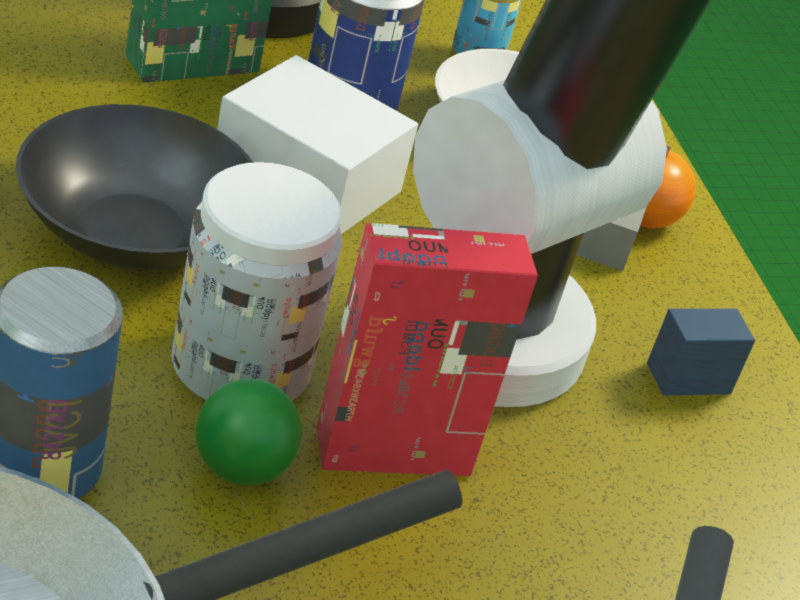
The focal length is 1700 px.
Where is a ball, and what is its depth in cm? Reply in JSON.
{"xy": [248, 432], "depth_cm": 92.7}
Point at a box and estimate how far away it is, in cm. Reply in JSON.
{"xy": [322, 134], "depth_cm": 114.2}
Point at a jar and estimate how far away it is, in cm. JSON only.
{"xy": [257, 279], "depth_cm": 94.0}
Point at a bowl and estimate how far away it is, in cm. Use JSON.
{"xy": [123, 180], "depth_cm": 114.8}
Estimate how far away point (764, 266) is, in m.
2.740
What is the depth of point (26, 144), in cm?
109.2
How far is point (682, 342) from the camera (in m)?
1.076
